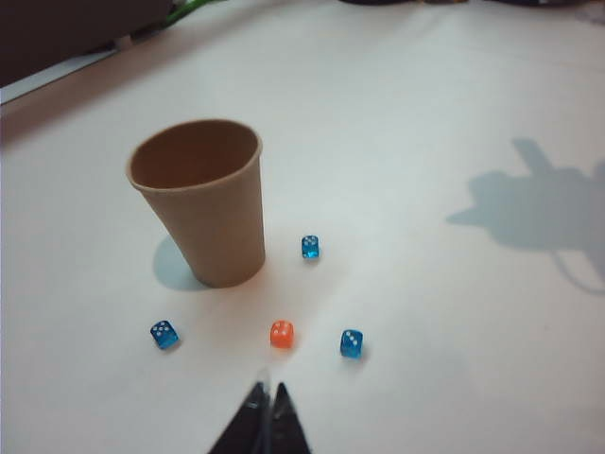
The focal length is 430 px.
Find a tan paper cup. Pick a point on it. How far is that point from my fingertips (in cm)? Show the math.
Where the fingertips would meet: pixel (268, 400), depth ~ 9.5 cm
Tan paper cup: pixel (196, 172), depth ~ 28.9 cm
Forward = object depth - fingertip depth = 28.9 - 9.5 = 19.4 cm
Right of the fingertips ~ -6.8 cm
Down from the fingertips ~ -7.5 cm
Total distance = sqrt(forward**2 + right**2 + down**2) = sqrt(19.4**2 + (-6.8)**2 + (-7.5)**2) = 21.9 cm
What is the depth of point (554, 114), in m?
0.414
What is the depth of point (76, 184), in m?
0.389
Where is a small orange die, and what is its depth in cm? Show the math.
Location: (282, 330)
Opposite edges: (282, 320), (282, 347)
Size in pixels = 347 - 320 = 27 px
True size ~ 1.5 cm
Distance from the camera = focal length * true size / size in pixels = 430 * 1.5 / 27 = 23.9 cm
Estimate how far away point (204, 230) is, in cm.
24.5
